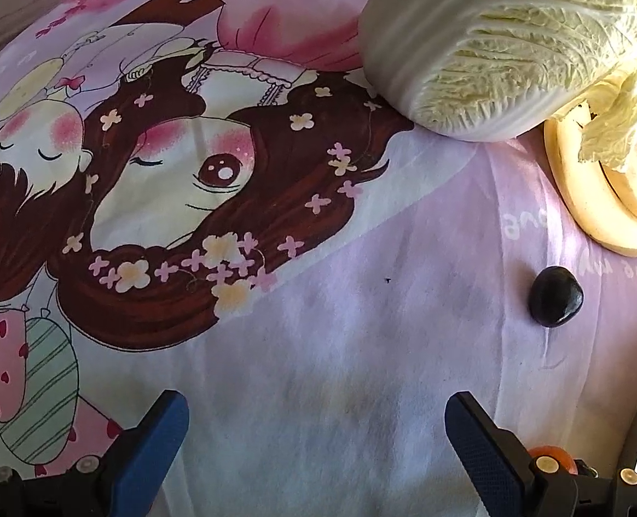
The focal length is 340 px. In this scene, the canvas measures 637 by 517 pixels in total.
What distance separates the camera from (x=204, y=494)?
102 millimetres

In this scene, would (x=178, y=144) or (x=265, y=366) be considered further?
(x=178, y=144)

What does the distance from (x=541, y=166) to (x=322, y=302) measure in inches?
6.72

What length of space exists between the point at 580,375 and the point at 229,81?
25.9 centimetres

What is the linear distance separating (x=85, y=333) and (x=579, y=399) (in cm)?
25.3

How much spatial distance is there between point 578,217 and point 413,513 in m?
0.194

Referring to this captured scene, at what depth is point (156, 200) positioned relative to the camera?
0.145m

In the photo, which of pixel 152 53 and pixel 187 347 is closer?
pixel 187 347

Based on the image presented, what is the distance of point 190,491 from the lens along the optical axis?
101mm

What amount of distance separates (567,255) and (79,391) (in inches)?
10.41

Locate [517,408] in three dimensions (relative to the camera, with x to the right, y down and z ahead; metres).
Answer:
(0.096, 0.068, 0.127)

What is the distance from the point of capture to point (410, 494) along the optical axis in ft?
0.361

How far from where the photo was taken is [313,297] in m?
0.136

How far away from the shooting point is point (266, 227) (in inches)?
5.70

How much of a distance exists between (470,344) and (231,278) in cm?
10.8

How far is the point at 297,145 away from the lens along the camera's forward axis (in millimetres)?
161

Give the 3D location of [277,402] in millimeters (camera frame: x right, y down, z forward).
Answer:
(-16, 55, 120)

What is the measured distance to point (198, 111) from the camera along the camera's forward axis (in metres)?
0.162

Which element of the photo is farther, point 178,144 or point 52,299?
point 178,144

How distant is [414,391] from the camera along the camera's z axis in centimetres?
12.7

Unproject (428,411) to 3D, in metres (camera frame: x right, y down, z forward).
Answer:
(0.047, 0.063, 0.124)
